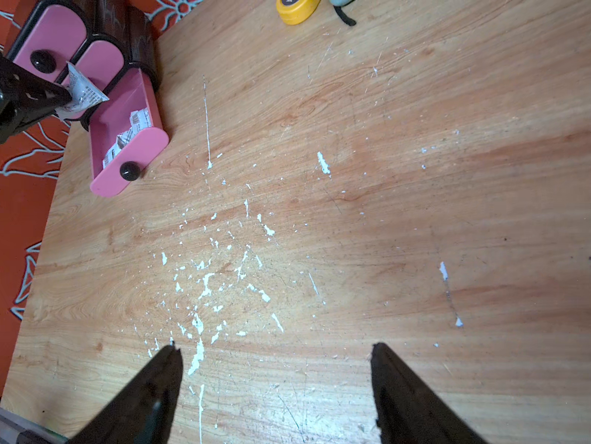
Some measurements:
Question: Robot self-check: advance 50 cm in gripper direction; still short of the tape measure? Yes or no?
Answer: No

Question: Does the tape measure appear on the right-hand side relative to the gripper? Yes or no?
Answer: Yes

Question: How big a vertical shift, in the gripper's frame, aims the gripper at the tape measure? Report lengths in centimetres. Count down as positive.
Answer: -16.4

